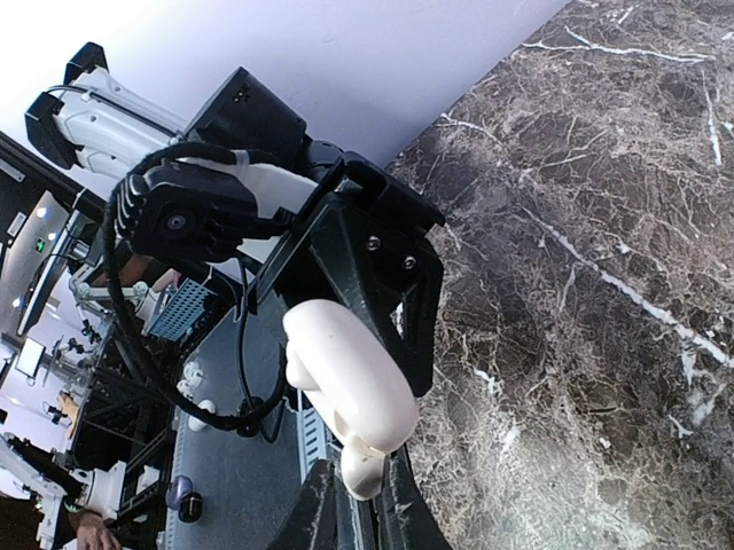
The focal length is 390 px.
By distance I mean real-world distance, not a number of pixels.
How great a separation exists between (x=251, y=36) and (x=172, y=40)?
115mm

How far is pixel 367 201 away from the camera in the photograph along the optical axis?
17.9 centimetres

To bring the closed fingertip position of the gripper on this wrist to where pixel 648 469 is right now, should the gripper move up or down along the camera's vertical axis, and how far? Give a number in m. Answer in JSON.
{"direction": "down", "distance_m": 0.053}

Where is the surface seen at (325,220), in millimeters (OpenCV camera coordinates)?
(-13, -23, 161)

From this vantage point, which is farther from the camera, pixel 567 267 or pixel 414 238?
pixel 567 267

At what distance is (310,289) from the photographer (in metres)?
0.18

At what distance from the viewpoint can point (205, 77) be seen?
1.596 feet

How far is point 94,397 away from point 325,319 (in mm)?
3352

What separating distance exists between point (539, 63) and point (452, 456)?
1.474 feet

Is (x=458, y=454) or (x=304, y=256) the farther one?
(x=458, y=454)

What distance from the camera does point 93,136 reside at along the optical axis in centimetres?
26.7

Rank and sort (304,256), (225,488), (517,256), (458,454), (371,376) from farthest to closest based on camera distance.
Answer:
1. (225,488)
2. (517,256)
3. (458,454)
4. (304,256)
5. (371,376)

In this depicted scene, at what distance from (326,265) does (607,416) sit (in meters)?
0.18

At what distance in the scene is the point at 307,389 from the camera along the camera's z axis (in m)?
0.12

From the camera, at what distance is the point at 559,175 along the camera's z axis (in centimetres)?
30.7

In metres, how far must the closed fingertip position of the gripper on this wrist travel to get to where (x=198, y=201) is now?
0.11

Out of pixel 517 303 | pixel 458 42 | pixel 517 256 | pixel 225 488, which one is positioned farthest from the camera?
pixel 458 42

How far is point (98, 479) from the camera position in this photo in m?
0.69

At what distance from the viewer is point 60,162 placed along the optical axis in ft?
1.03

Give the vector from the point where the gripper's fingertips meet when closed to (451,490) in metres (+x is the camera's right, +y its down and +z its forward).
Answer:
(0.065, 0.097, 0.146)

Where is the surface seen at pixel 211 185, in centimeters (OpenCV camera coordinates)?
(-5.6, -3.5, 14.2)

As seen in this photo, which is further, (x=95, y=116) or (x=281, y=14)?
(x=281, y=14)

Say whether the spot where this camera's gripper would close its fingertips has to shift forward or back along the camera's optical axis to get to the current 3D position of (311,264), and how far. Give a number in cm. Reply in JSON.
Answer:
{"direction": "forward", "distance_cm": 8.4}

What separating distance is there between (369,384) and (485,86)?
494mm

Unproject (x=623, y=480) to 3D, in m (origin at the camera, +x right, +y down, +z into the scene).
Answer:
(0.147, 0.113, 0.162)

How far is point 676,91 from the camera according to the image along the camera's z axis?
0.775 ft

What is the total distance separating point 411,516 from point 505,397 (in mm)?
210
